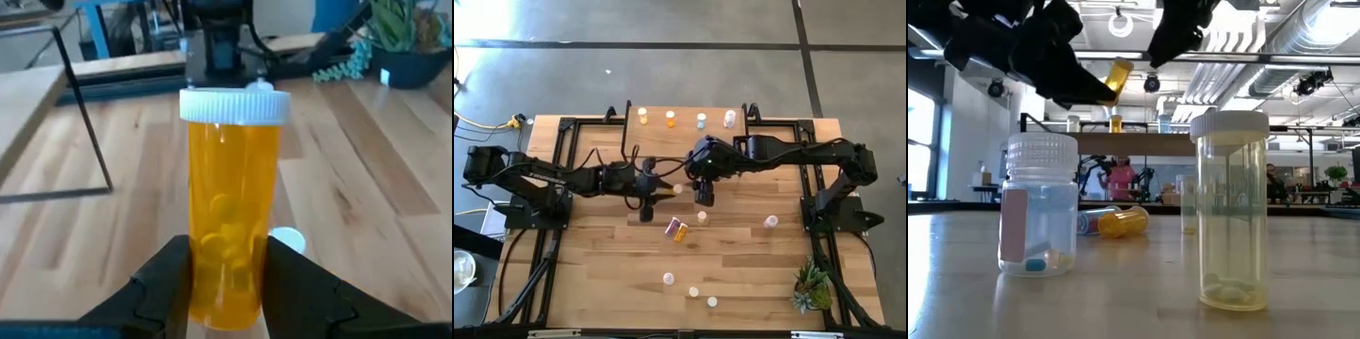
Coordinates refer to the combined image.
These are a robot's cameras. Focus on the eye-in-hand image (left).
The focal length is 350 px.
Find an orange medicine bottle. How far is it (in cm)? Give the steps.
Pixel: (227, 223)
Edge pixels: (234, 88), (234, 330)
Size in pixels = 330 - 88 = 242 px
Actual size ≈ 6.3 cm
Depth = focal length * actual size / size in pixels = 350 * 6.3 / 242 = 9.1 cm
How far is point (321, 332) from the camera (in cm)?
6.3
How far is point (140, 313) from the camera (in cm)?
6.0
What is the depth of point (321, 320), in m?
0.06
